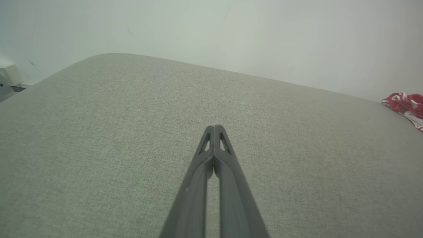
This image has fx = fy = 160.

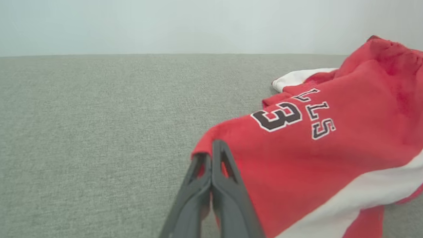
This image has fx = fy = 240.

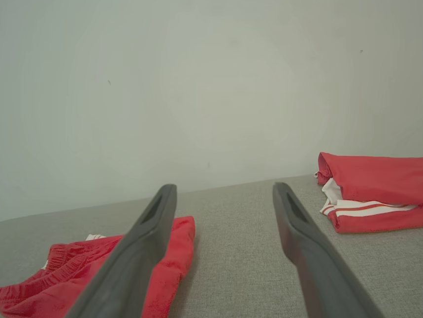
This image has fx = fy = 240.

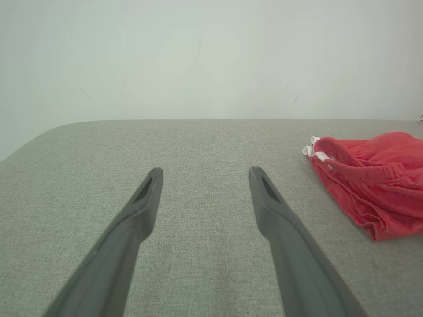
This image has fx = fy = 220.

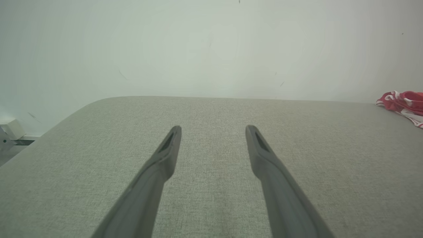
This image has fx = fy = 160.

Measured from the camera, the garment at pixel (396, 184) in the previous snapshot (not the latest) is 7.0 inches away.
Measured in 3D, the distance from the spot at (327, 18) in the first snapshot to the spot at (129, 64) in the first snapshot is 23.8 inches.
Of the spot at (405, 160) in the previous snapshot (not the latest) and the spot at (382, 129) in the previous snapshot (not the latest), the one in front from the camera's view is the spot at (405, 160) in the previous snapshot (not the latest).
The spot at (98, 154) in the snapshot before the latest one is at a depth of 12.7 inches.
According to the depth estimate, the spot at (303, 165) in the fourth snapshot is 11.5 inches from the camera.
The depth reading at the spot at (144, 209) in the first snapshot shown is 5.8 inches.
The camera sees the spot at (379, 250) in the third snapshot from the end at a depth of 9.1 inches.
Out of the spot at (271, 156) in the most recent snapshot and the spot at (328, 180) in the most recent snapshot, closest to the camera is the spot at (271, 156) in the most recent snapshot.
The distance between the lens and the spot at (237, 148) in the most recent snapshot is 10.1 inches.
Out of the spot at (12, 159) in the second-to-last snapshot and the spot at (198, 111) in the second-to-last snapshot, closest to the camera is the spot at (12, 159) in the second-to-last snapshot.
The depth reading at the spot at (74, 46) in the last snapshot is 20.9 inches.
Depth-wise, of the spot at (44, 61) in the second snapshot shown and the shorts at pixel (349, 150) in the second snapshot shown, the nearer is the shorts at pixel (349, 150) in the second snapshot shown.
